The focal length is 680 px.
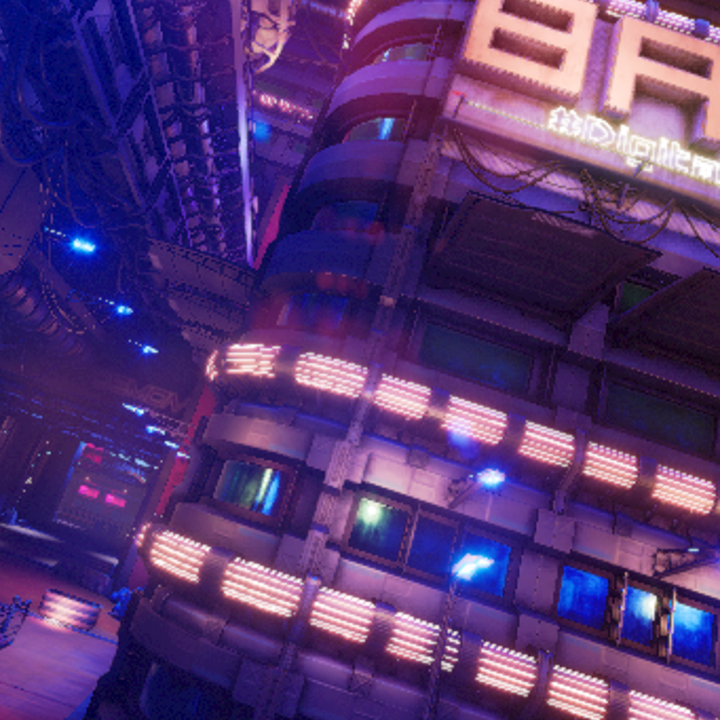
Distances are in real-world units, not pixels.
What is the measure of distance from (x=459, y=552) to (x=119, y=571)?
93.6ft

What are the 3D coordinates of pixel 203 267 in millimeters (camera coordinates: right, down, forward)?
(-5122, -3130, 21769)

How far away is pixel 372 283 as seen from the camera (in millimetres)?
17013

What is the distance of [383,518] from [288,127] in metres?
42.9

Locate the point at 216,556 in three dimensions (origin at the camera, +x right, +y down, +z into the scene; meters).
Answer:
(-3.04, 4.01, 14.96)

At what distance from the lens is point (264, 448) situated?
16340 mm

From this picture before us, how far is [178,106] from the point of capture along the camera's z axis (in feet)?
72.8

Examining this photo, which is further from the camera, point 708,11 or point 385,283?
point 708,11

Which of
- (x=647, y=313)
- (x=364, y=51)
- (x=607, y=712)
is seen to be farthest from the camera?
(x=364, y=51)

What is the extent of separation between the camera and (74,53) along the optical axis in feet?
51.7

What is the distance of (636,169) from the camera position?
17.7 meters

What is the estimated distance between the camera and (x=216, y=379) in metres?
19.0

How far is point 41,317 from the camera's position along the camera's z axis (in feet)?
103

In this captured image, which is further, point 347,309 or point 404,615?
point 347,309

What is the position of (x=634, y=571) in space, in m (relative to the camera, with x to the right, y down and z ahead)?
(6.25, 4.66, 16.47)

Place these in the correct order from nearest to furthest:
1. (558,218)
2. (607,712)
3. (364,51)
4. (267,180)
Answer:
(558,218) < (607,712) < (364,51) < (267,180)

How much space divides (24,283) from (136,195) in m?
9.58

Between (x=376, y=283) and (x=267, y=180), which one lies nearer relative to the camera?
(x=376, y=283)

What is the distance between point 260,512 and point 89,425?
3207 cm

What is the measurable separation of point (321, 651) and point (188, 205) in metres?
20.6

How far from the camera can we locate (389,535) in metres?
16.6

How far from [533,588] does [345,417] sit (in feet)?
18.8

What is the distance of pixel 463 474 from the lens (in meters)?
16.4
